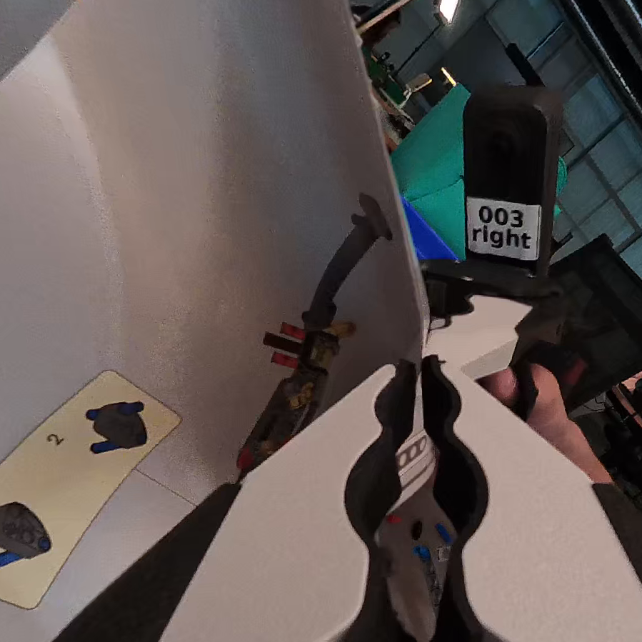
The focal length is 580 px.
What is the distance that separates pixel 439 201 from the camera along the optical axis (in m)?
1.329

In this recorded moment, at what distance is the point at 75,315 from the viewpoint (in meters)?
0.191

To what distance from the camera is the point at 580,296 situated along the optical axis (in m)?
1.441

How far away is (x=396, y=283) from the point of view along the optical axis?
162 mm

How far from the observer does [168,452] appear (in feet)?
0.777

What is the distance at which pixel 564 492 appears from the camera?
0.281 feet

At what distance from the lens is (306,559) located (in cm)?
7.9

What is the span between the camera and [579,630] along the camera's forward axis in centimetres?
6.1

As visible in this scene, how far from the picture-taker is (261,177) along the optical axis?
0.572 ft
